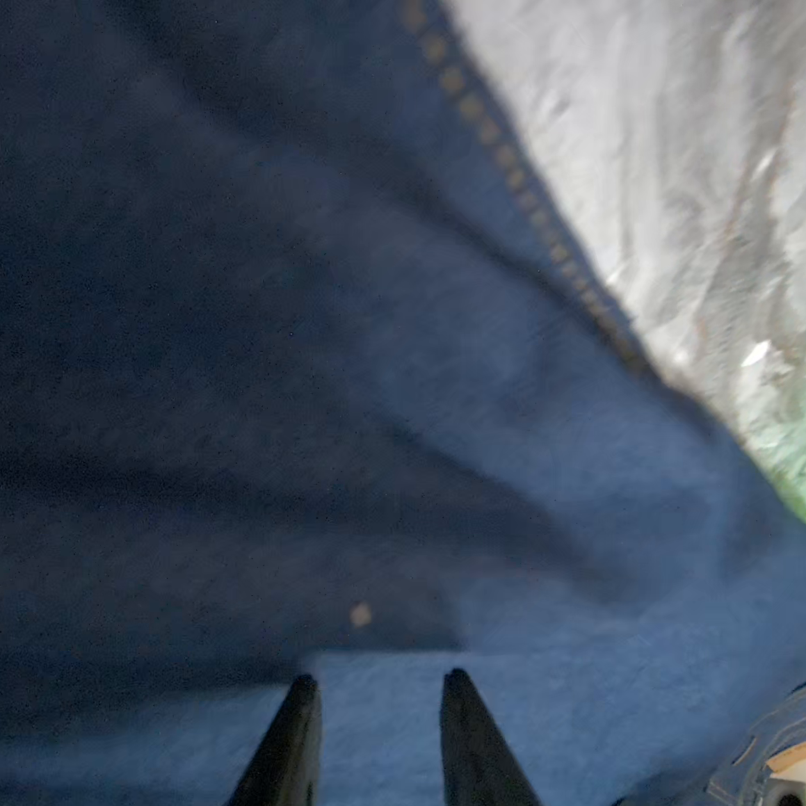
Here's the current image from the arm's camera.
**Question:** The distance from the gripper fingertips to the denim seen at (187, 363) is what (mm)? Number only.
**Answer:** 71

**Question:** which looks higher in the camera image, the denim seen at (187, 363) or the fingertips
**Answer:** the denim seen at (187, 363)

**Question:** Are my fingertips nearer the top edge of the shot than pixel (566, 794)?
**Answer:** yes

